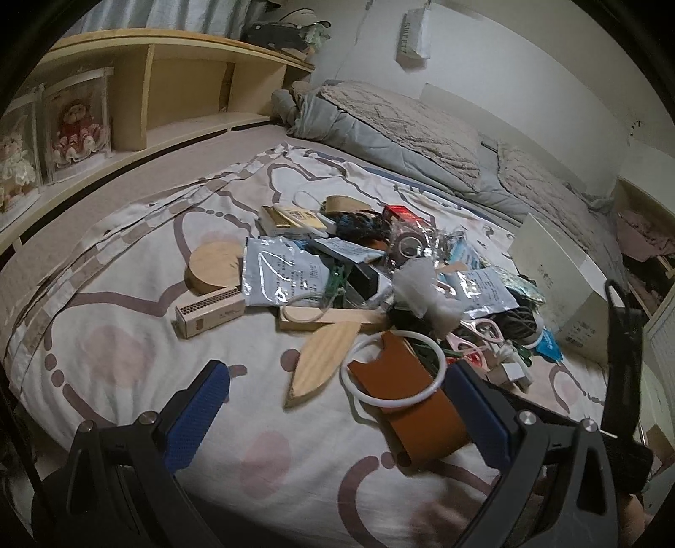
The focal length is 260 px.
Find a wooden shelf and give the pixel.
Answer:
(168,84)

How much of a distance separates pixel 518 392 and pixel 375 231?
27.9 cm

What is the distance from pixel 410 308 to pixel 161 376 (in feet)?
0.682

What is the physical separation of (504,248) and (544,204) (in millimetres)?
593

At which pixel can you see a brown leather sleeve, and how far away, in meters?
(417, 413), 0.162 meters

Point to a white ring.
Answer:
(394,369)

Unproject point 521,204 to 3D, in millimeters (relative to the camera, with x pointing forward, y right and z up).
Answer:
(814, 758, 343)

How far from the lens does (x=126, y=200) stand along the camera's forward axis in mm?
288

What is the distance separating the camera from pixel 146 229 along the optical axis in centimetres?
22.1

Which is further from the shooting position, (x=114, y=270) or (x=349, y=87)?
(x=349, y=87)

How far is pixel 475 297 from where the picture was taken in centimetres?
26.5

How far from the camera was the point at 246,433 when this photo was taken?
141 millimetres

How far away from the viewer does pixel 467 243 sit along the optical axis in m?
0.381

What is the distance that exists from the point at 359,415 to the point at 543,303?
0.298 metres

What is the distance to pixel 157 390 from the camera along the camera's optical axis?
13.3 centimetres

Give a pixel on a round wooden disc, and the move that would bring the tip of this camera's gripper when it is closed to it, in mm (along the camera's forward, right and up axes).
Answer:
(215, 265), offset (92, -111, 57)

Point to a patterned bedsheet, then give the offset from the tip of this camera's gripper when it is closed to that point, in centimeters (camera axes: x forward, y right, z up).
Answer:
(126, 337), offset (1.5, -15.6, -0.2)

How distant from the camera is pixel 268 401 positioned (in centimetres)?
16.3

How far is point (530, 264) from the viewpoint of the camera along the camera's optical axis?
0.434 metres

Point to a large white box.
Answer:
[561,278]

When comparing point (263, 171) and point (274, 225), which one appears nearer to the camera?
point (274, 225)

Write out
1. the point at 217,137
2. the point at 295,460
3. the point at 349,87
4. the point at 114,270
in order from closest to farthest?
the point at 295,460
the point at 114,270
the point at 217,137
the point at 349,87

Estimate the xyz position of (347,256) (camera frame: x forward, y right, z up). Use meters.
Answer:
(0.268, 0.013, 0.034)
